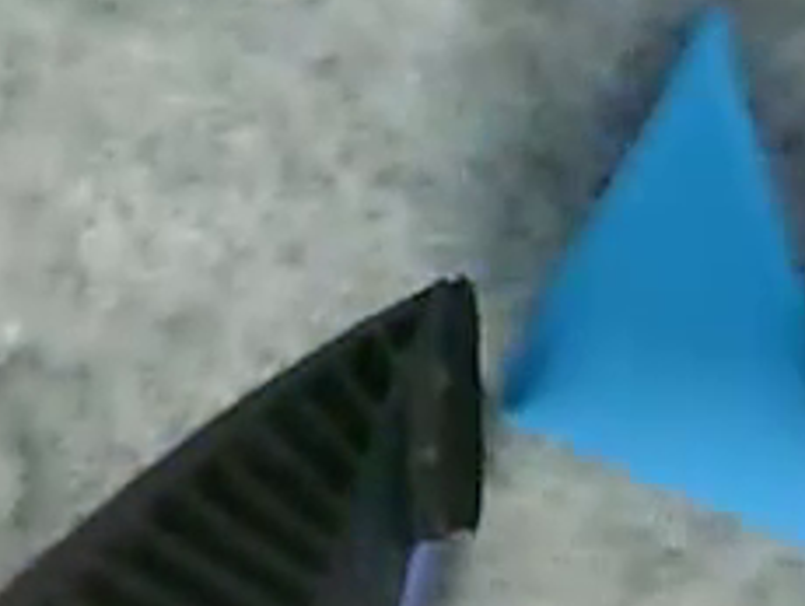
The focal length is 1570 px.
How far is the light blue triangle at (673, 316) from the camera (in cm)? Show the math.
Real span: about 2.3 cm
Opposite edges: (516, 356), (804, 283)
Span in pixels = sqrt((804 - 516)^2 + (356 - 283)^2) = 297 px
Distance from the camera = focal length * real span / span in pixels = 1570 * 2.3 / 297 = 12.2 cm
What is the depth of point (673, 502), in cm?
13.4
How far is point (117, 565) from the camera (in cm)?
9.3
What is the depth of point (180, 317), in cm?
12.7
